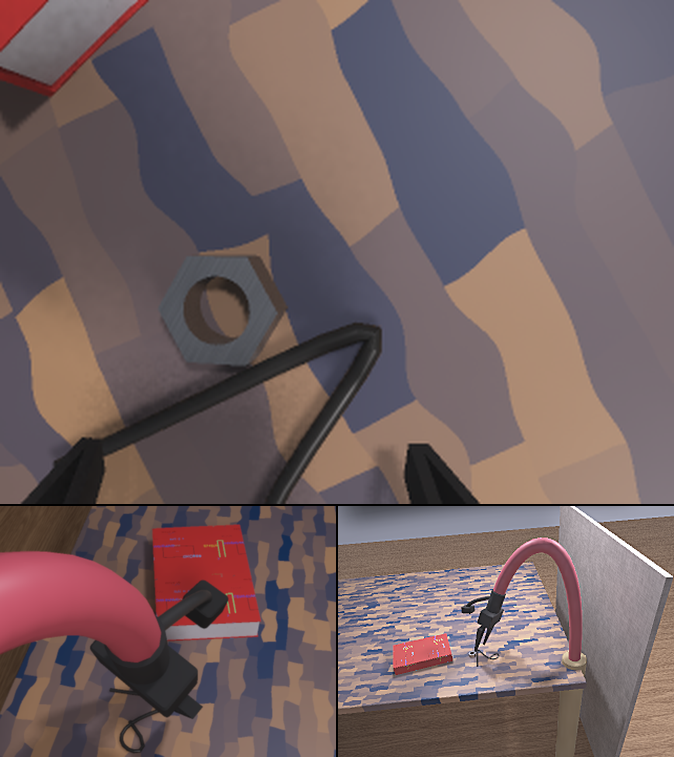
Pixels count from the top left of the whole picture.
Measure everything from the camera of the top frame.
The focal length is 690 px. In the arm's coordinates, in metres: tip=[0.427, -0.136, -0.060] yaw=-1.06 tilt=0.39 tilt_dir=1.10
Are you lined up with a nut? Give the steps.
Nut: pixel (192, 322)
Spot straight below the gripper: (285, 416)
Offset right in the image ≈ -0.022 m
Offset up in the image ≈ 0.024 m
Image right, in the arm's axes = (cos(yaw), sin(yaw)) = (cos(-1.06), sin(-1.06)) = (0.489, -0.872)
Image up, in the arm's axes = (-sin(yaw), cos(yaw)) = (0.872, 0.489)
Move = offset right × image right + offset up × image up = -0.022 × (0.489, -0.872) + 0.024 × (0.872, 0.489) = (0.010, 0.031) m
New position = tip + move = (0.427, -0.136) + (0.010, 0.031) = (0.437, -0.105) m
Length of the move = √(0.010² + 0.031²) = 0.033 m
Lined up (within 0.02 m)? 0.033 ≥ 0.02, so no
